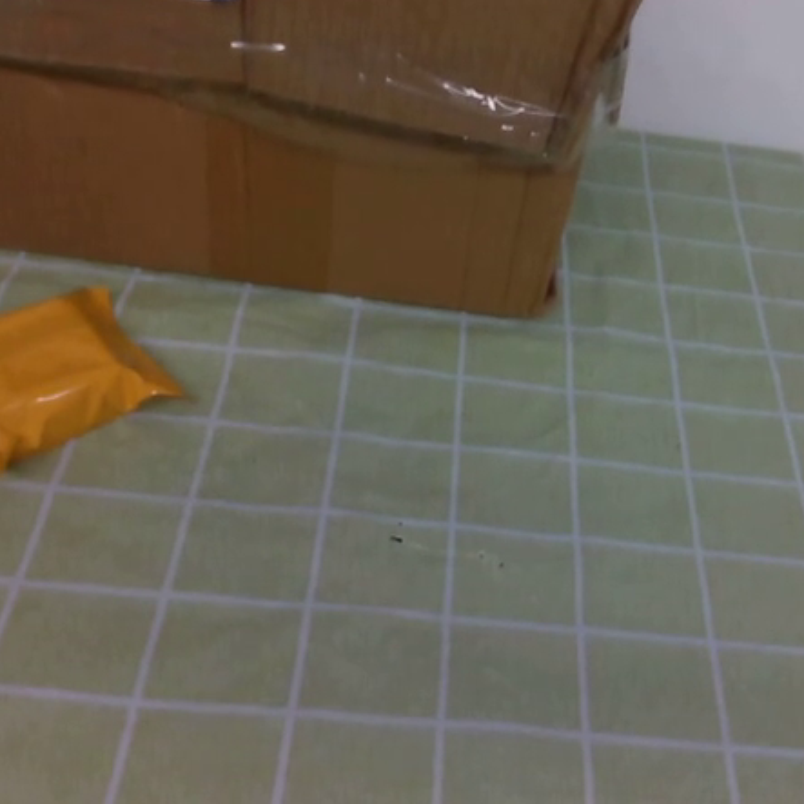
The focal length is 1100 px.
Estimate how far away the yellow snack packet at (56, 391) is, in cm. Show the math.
Real size ~ 5.5 cm
Endpoints: (22, 309), (75, 437)
Apparent size = sqrt((75 - 22)**2 + (437 - 309)**2) = 139 px
Depth = focal length * real size / apparent size = 1100 * 5.5 / 139 = 43.5 cm
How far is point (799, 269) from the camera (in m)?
0.583
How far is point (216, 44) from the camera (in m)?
0.405
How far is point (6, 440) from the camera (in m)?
0.401
